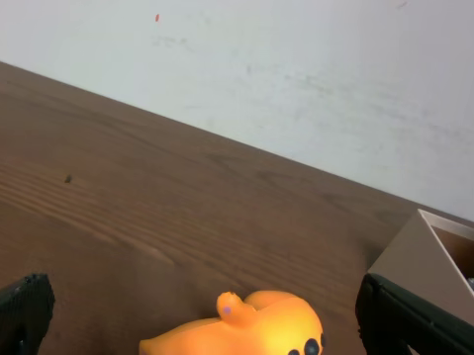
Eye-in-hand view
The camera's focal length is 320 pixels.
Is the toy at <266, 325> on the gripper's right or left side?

Right, no doubt.

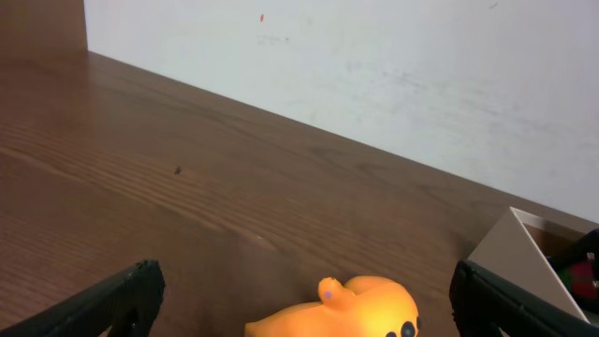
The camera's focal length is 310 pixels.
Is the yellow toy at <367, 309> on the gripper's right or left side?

Right, no doubt.

